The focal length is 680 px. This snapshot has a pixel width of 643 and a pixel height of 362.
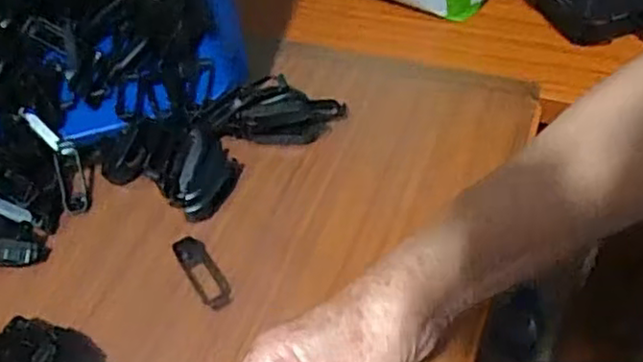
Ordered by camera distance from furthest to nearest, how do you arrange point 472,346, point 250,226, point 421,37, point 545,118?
point 421,37 > point 545,118 > point 250,226 > point 472,346

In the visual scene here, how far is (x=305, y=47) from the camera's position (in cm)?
58.5

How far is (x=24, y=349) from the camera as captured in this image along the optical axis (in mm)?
393

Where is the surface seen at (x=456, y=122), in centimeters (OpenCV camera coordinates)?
(10.6, -4.6, 53.5)

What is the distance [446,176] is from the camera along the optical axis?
1.669ft

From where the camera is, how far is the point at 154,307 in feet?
1.415

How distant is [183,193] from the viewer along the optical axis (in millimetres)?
477

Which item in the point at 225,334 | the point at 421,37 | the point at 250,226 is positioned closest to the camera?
the point at 225,334

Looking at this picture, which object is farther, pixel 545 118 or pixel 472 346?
pixel 545 118

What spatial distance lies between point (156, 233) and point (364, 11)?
1.015 feet

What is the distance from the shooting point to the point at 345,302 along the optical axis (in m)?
0.309

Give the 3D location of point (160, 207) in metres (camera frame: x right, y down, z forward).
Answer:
(-0.117, 0.020, 0.488)

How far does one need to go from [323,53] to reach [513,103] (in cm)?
16.3

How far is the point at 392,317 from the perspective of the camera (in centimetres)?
30.2

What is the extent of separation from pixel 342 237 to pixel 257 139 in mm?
108

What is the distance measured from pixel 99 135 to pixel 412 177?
0.805ft

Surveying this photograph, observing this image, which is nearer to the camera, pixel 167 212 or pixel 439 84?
pixel 167 212

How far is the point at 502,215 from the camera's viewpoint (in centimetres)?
32.2

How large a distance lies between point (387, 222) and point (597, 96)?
0.187 metres

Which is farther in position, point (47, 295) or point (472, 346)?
point (47, 295)

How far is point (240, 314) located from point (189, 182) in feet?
0.348

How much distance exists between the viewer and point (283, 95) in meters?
0.527

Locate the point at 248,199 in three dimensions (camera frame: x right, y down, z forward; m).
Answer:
(-0.053, 0.013, 0.488)
